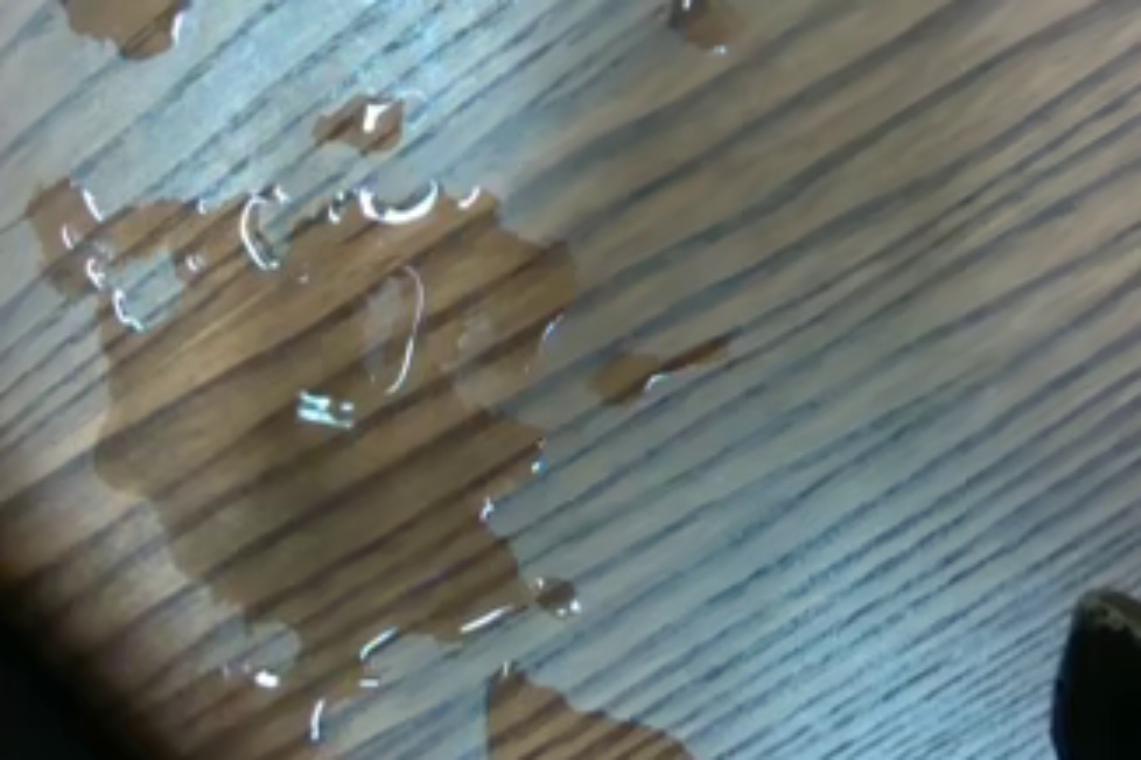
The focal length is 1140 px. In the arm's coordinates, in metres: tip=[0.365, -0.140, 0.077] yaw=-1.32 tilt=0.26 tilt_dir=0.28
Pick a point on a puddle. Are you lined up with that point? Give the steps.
Puddle: pixel (344, 415)
Spot straight below the gripper: (515, 365)
Gap right in the picture ≈ -0.027 m
Gap up in the picture ≈ -0.009 m
Picture right, in the arm's axes = (cos(yaw), sin(yaw)) = (cos(-1.32), sin(-1.32)) = (0.248, -0.969)
Picture up, in the arm's axes = (-sin(yaw), cos(yaw)) = (0.969, 0.248)
Move = gap right × picture right + gap up × picture up = -0.027 × (0.248, -0.969) + (-0.009) × (0.969, 0.248) = (-0.015, 0.024) m
New position = tip + move = (0.365, -0.140) + (-0.015, 0.024) = (0.350, -0.116) m
Distance to move = √((-0.015)² + 0.024²) = 0.028 m
Lined up (within 0.02 m)? 0.028 ≥ 0.02, so no
